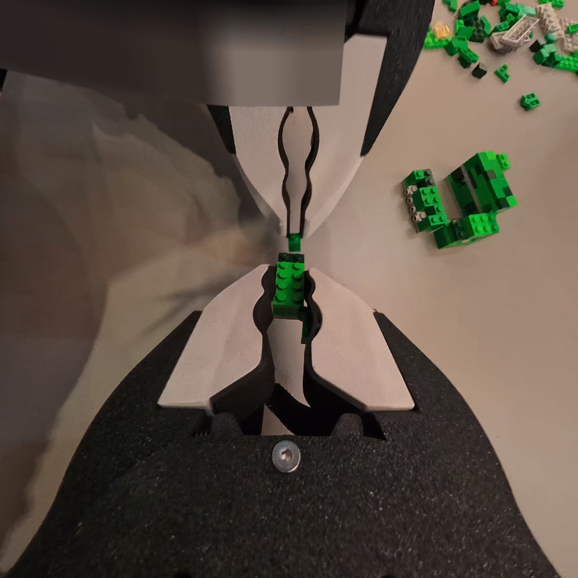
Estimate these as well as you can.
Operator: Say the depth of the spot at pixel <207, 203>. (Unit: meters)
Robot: Approximately 0.178 meters.
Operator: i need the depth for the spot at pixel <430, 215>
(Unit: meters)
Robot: 0.197 meters, roughly.
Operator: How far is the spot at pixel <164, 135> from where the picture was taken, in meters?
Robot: The camera is 0.182 meters from the spot at pixel <164, 135>.
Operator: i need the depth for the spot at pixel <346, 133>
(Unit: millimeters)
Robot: Around 110 millimeters.
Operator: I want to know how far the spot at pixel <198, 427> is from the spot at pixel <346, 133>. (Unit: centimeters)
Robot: Approximately 12.6 centimeters.
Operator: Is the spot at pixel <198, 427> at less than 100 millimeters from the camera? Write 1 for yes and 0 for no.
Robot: 1
